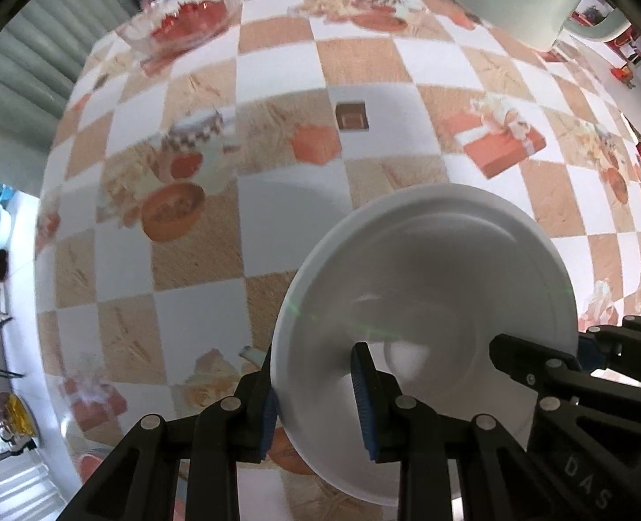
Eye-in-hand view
What's the camera depth reading for the white plate at pixel x=431, y=300?

About 4.8 inches from the camera.

How far does the surface at x=539, y=337 lie from the point of view of this shot?

Its depth is about 3.6 inches.

Report the depth value at the surface at x=123, y=335.

It's 6.0 inches away.

Say how far the white plate at pixel x=431, y=300 is from the surface at x=179, y=310.

Close to 5.7 inches.

What's the camera's distance to the surface at x=483, y=256?

Roughly 4.0 inches.

For this image, determine the depth of the surface at x=292, y=185.

Somewhere near 6.3 inches.

